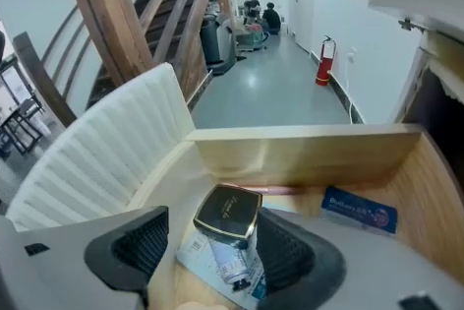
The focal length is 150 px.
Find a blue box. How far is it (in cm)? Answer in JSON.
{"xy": [342, 200], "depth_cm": 15.3}
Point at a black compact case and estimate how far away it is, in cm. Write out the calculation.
Position in the image: (226, 216)
Opposite edges: (218, 240), (235, 187)
Size in pixels = sqrt((235 - 218)^2 + (240 - 187)^2) = 56 px
Actual size ≈ 6.2 cm
Distance from the camera = focal length * actual size / size in pixels = 150 * 6.2 / 56 = 16.6 cm
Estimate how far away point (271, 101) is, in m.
1.320
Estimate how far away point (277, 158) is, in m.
0.150
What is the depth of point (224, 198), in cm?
16.8
